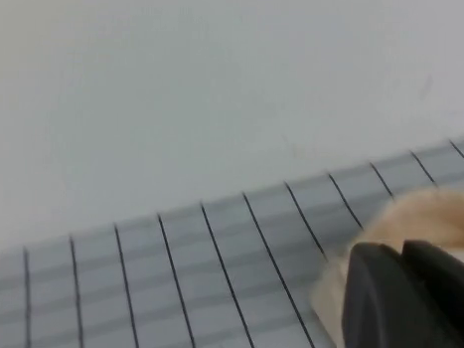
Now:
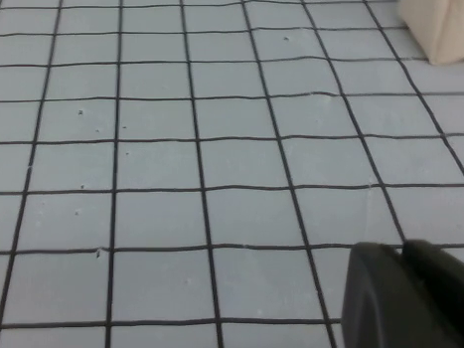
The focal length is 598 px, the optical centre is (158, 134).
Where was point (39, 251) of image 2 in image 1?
out of view
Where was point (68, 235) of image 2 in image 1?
out of view
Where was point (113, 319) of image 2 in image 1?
out of view
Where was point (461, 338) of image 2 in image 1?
on the gripper
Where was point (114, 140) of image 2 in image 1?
out of view
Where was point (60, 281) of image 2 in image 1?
out of view
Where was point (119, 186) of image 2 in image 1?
out of view
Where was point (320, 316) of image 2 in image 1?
out of view
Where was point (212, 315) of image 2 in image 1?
out of view
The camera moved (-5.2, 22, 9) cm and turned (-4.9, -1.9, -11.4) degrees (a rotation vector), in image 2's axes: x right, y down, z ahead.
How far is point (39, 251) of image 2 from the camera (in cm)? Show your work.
In image 1: out of view, so can't triangulate
Estimated depth: about 29.5 cm
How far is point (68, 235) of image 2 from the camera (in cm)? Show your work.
In image 1: out of view, so can't triangulate
Estimated depth: about 30.3 cm
